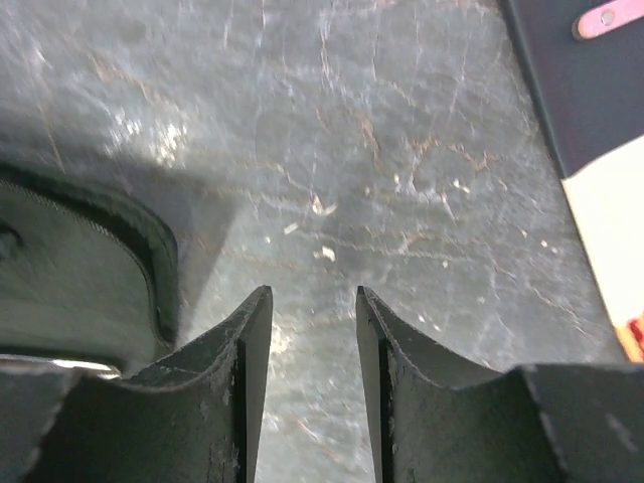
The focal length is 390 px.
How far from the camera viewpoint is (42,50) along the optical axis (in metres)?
0.175

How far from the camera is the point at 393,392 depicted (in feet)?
0.253

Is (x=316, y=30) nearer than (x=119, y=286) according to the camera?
Yes

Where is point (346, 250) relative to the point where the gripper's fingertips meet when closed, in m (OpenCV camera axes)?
(0.016, -0.017, 0.056)

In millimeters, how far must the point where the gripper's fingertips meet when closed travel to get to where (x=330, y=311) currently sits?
66

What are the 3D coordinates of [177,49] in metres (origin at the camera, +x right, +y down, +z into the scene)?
(-0.065, -0.088, 0.179)

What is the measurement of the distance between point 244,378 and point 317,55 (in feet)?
0.499

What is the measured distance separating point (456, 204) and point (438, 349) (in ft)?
0.429

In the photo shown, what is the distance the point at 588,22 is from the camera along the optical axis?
18.1 centimetres

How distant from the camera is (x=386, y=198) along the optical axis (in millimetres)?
201

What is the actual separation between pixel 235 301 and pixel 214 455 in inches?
5.63

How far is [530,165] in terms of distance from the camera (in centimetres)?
20.2

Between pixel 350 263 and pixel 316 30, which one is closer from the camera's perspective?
pixel 316 30

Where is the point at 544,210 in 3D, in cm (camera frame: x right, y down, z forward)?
(11.9, -1.7, 20.8)

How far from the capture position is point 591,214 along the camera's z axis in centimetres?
20.6

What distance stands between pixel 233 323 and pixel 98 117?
138mm

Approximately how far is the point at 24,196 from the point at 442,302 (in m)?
0.219

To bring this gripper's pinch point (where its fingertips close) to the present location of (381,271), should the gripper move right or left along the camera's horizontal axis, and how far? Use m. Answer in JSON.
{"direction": "right", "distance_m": 0.035}

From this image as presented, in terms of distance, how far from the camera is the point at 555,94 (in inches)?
7.47

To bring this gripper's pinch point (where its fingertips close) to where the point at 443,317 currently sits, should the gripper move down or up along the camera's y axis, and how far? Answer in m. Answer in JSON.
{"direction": "down", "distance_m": 0.021}

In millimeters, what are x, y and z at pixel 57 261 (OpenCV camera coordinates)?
(-132, 9, 196)

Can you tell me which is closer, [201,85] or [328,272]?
[201,85]

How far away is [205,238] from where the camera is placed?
7.84 inches

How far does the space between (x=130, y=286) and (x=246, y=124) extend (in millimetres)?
102

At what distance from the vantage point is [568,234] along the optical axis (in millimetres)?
212
